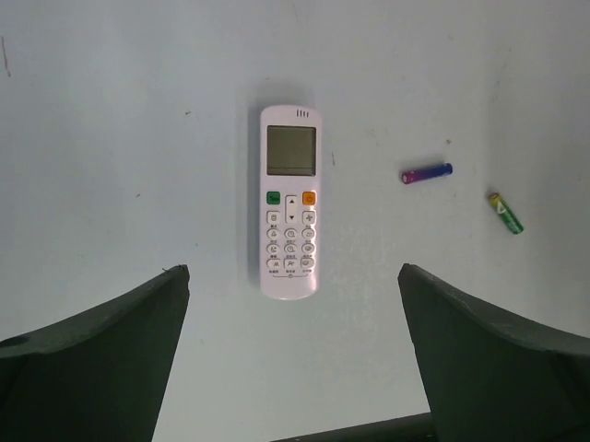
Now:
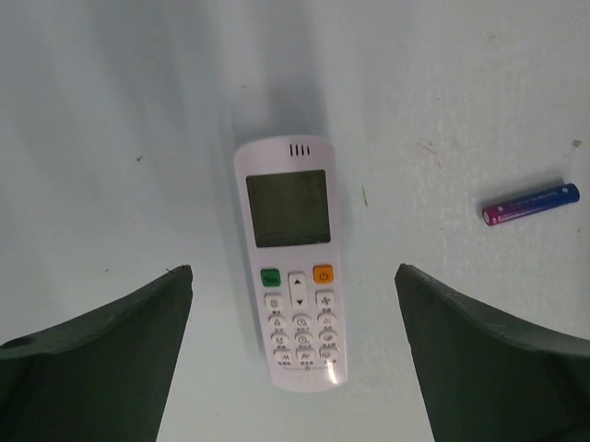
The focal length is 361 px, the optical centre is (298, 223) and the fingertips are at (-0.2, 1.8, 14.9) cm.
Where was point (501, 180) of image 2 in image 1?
[411, 157]
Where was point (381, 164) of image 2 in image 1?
[344, 139]
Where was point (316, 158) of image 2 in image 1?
[312, 120]
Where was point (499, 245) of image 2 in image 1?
[411, 201]
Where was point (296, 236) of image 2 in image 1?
[294, 169]
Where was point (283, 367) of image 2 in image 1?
[272, 275]
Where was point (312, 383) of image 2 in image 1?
[292, 291]
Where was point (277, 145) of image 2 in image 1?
[289, 109]
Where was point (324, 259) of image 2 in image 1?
[310, 187]
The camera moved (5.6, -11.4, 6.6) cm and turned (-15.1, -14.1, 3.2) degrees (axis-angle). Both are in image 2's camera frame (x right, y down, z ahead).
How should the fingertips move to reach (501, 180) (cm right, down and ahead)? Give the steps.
Same point in image 1: (411, 157)
Lens distortion: small
With the camera's turn undone = (411, 157) rotated by (15.1, 14.1, -3.2) degrees = (529, 24)
Parallax in y = 24 - 180 = -156 px
Pixels from centre = 24 - 223 = -199 px
Depth = (focal length · move down - pixels from centre · move ahead) / parallax = (361 · (-11.4) - (-199) · 6.6) / (-156) = (-4115.4 - (-1313.4)) / (-156) = -2802 / (-156) = 18.0 cm
Right of the camera = (x - centre x) · depth / focal length = (501 - 298) · 18.0 / 361 = 10.1 cm
Down from the camera = (y - centre y) · depth / focal length = (180 - 223) · 18.0 / 361 = -2.1 cm
From the fingertips = (right, down, depth) - fingertips = (10.1, -2.1, 18.0) - (-0.2, 1.8, 14.9) = (10.3, -3.9, 3.1) cm
Is that point where the fingertips would close? no
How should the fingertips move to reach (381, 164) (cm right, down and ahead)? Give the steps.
Same point in image 1: (344, 139)
Lens distortion: small
With the camera's turn undone = (344, 139) rotated by (15.1, 14.1, -3.2) degrees = (442, 13)
Parallax in y = 13 - 164 = -151 px
Pixels from centre = 13 - 223 = -210 px
Depth = (focal length · move down - pixels from centre · move ahead) / parallax = (361 · (-11.4) - (-210) · 6.6) / (-151) = (-4115.4 - (-1386)) / (-151) = -2729.4 / (-151) = 18.1 cm
Right of the camera = (x - centre x) · depth / focal length = (381 - 298) · 18.1 / 361 = 4.2 cm
Down from the camera = (y - centre y) · depth / focal length = (164 - 223) · 18.1 / 361 = -3.0 cm
From the fingertips = (right, down, depth) - fingertips = (4.2, -3.0, 18.1) - (-0.2, 1.8, 14.9) = (4.4, -4.8, 3.2) cm
Is that point where the fingertips would close? no
